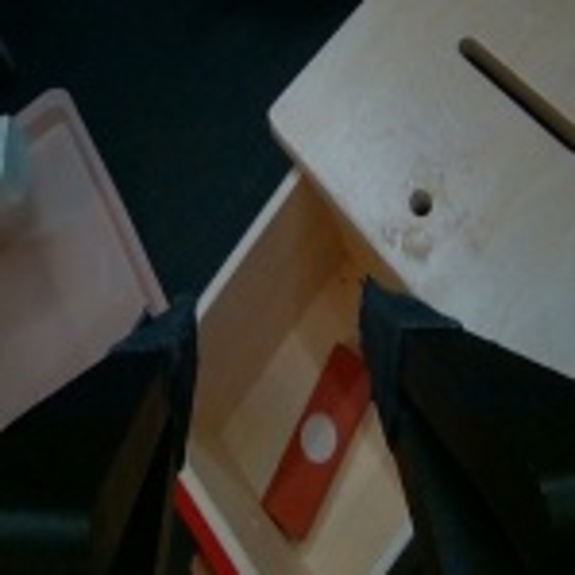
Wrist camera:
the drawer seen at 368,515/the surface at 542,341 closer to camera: The surface at 542,341.
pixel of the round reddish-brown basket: No round reddish-brown basket in view.
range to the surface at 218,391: 0.299 meters.
